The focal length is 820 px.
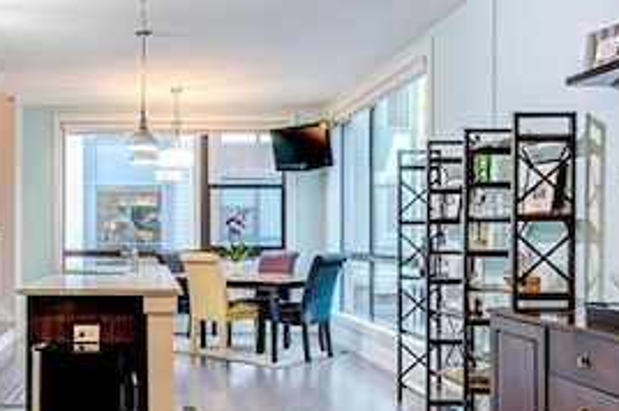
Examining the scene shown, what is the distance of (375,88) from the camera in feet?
24.7

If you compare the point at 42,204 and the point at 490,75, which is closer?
the point at 490,75

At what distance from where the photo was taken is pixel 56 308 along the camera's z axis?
12.2 ft

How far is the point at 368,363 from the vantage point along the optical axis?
7318mm

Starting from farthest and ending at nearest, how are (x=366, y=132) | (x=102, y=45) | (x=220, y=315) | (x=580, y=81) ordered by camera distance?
(x=366, y=132) > (x=220, y=315) > (x=102, y=45) > (x=580, y=81)

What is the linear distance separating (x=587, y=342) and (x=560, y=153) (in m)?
1.45

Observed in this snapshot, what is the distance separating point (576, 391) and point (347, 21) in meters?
3.38

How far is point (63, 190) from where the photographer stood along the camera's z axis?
8870mm

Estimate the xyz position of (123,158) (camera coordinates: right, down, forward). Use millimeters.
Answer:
(-2173, -555, 9412)

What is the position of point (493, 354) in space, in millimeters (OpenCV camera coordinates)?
(803, 674, 3812)

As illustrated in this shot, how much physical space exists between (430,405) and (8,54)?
13.6ft

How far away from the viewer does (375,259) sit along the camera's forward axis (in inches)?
307

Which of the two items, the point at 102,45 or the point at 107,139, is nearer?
the point at 102,45

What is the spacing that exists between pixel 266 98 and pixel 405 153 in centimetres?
286

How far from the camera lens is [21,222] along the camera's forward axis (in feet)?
28.3

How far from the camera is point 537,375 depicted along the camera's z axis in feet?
11.0

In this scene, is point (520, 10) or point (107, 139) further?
point (107, 139)

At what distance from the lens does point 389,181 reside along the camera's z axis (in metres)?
7.73

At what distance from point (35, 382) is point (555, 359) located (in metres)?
2.18

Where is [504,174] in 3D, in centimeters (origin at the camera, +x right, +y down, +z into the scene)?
(107, -16, 490)

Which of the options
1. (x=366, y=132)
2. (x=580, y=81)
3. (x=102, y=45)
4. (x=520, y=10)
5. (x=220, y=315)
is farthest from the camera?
(x=366, y=132)

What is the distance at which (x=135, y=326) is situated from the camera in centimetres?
380

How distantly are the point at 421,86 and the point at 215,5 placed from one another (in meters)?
2.11
